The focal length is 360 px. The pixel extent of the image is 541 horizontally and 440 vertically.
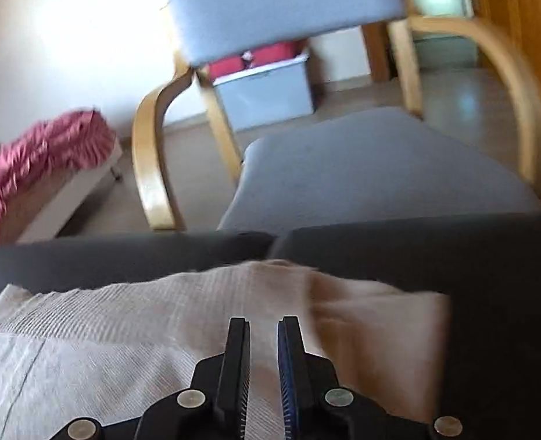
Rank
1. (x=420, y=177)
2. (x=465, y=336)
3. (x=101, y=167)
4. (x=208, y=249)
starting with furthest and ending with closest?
(x=101, y=167) > (x=420, y=177) > (x=208, y=249) > (x=465, y=336)

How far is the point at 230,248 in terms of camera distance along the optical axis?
0.33 metres

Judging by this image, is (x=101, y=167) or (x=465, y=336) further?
(x=101, y=167)

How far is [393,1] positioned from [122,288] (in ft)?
2.30

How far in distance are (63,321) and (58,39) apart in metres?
2.82

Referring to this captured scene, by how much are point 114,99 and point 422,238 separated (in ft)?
8.92

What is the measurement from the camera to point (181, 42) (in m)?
0.65

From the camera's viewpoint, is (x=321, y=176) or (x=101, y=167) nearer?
(x=321, y=176)

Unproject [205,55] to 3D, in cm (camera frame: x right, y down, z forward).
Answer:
(-12.5, -32.7, 65.4)

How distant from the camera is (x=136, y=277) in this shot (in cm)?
33.4

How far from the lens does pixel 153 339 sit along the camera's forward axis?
21.3 cm

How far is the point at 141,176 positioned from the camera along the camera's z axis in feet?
1.37

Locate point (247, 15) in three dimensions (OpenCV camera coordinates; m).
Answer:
(-0.041, -0.400, 0.622)

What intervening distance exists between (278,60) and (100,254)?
67.55 inches

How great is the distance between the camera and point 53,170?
1476 millimetres

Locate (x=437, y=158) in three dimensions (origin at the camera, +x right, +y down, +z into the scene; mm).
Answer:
(256, -97, 504)

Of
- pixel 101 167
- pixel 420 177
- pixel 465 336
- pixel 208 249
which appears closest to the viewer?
pixel 465 336

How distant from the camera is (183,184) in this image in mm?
1759

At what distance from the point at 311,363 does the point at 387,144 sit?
1.782ft

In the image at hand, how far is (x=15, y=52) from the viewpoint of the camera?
2202mm

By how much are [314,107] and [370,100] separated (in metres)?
0.35

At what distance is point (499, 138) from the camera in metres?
1.39
